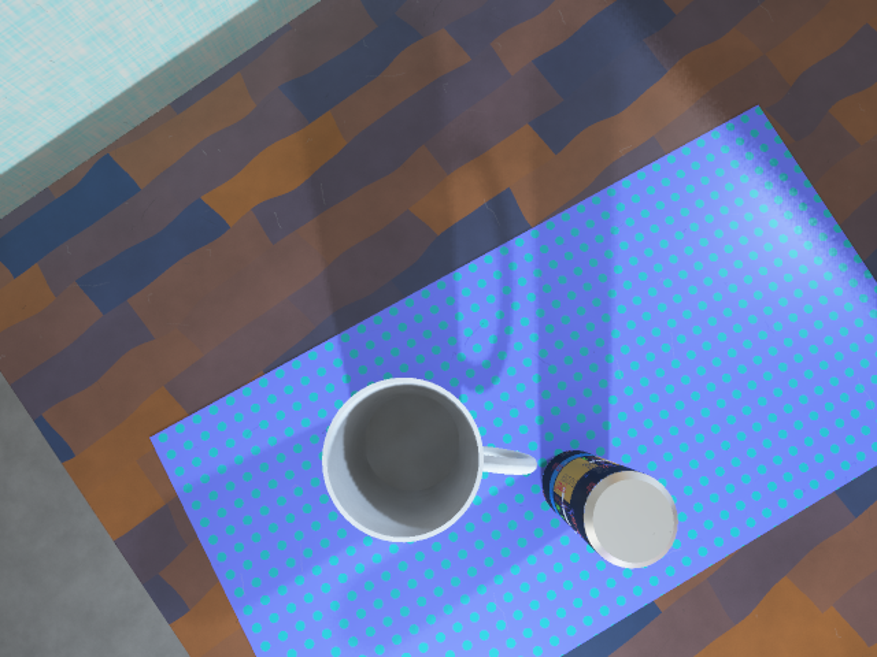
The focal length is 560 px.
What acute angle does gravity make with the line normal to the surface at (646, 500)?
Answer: 0 deg
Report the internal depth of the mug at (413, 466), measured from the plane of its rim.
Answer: 119mm
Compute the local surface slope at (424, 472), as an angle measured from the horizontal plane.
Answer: 0 deg
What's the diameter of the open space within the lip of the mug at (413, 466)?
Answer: 89mm
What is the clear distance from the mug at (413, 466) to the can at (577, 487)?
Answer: 21mm
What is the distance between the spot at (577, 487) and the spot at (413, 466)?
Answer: 145mm
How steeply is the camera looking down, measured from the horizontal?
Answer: 83 deg
